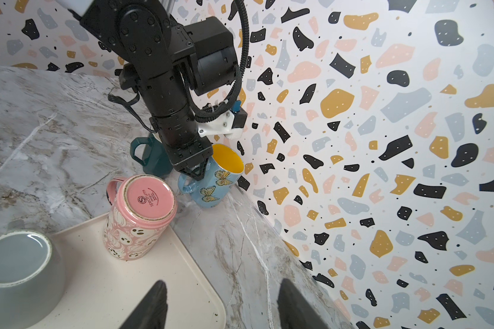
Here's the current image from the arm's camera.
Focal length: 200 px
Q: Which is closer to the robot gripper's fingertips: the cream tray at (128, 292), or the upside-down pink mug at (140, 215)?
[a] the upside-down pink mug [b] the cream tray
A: [a]
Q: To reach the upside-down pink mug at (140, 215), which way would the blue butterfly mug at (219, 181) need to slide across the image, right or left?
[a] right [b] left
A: [b]
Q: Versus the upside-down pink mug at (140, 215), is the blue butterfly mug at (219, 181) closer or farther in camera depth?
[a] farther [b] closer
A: [a]
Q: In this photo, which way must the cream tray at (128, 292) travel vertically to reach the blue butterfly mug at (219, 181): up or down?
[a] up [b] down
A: [a]
